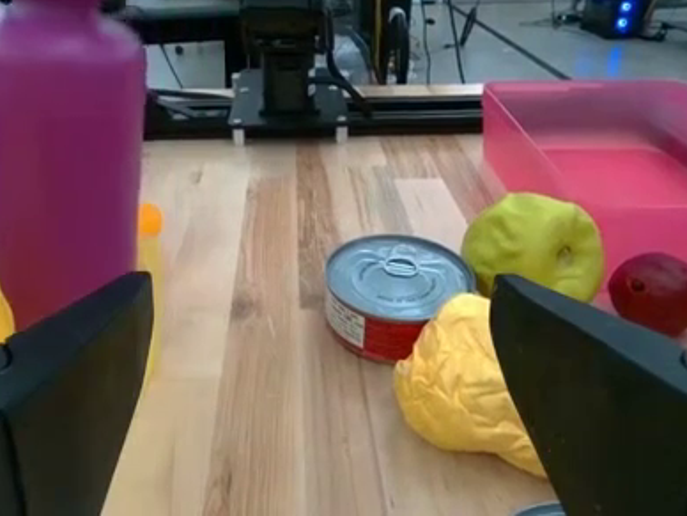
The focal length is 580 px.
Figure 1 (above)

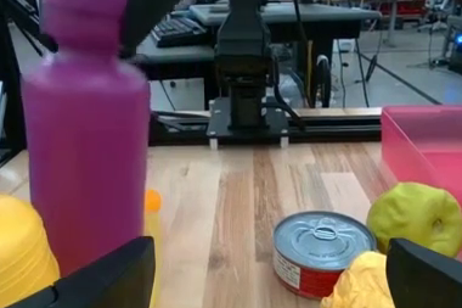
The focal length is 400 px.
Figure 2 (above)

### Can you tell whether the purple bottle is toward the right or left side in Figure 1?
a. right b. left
b

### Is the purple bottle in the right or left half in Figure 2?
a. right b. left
b

